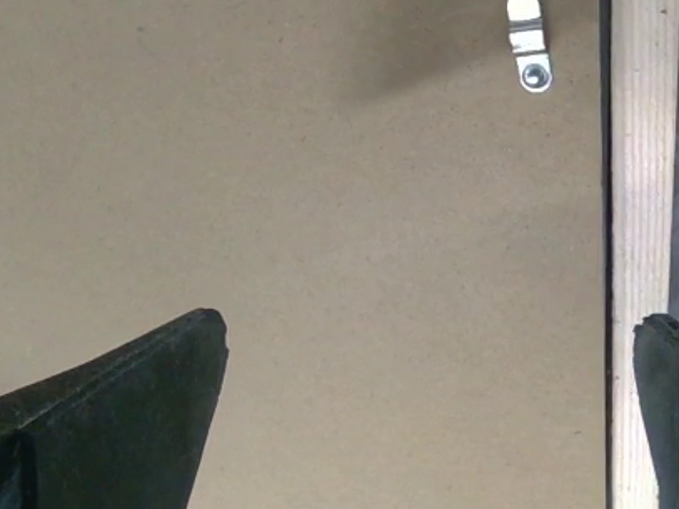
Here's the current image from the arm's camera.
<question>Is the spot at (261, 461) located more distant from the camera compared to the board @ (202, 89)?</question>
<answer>Yes.</answer>
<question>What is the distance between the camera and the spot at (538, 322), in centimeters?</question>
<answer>20.5</answer>
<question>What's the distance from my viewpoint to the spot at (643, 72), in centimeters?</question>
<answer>15.9</answer>
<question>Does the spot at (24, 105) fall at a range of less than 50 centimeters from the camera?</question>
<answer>Yes.</answer>
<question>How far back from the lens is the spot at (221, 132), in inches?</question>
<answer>8.5</answer>
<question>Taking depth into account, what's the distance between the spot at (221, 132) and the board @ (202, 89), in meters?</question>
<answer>0.013</answer>
